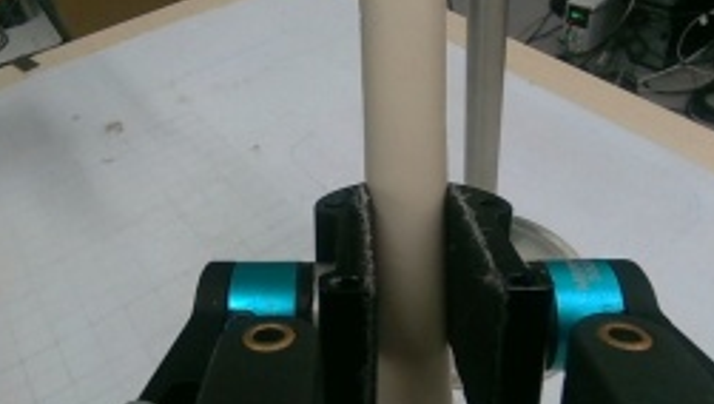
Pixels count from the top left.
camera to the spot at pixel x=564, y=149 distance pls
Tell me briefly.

About 0.501 m from the camera.

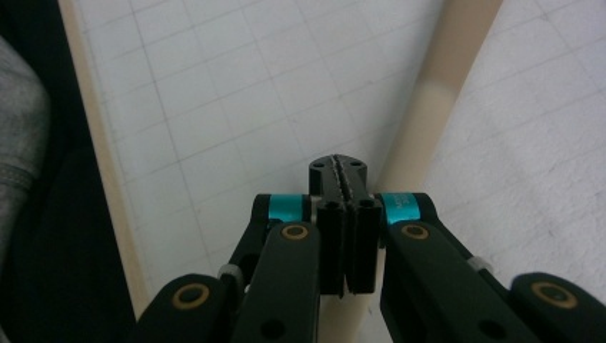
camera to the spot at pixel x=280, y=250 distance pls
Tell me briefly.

About 0.061 m from the camera.

